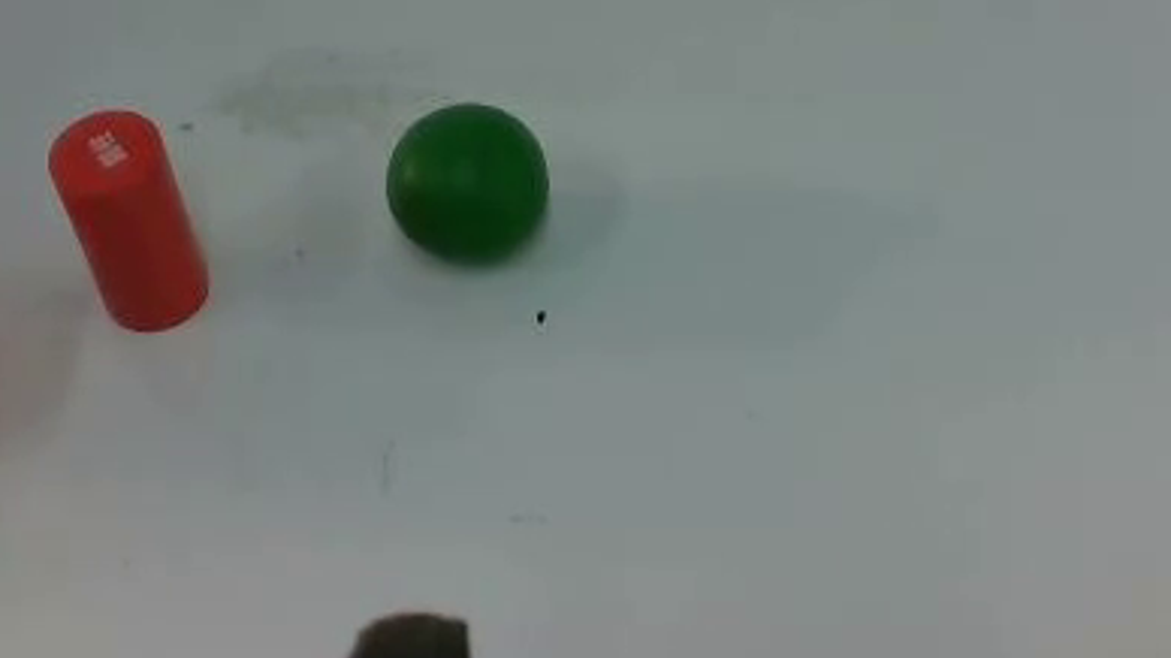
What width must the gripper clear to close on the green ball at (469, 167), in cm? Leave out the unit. 4.4
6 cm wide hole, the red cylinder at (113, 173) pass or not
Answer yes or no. Yes
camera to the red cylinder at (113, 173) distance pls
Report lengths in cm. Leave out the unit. 46.5
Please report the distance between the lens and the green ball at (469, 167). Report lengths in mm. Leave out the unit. 494
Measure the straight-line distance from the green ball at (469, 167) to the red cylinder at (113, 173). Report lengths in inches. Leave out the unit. 3.7
